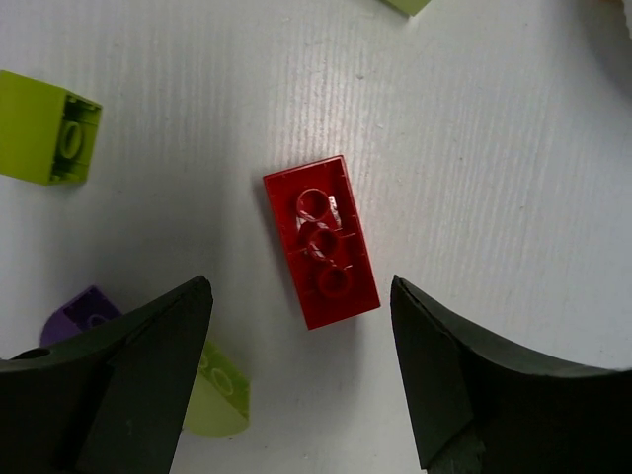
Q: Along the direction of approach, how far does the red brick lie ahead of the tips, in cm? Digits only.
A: 1.6
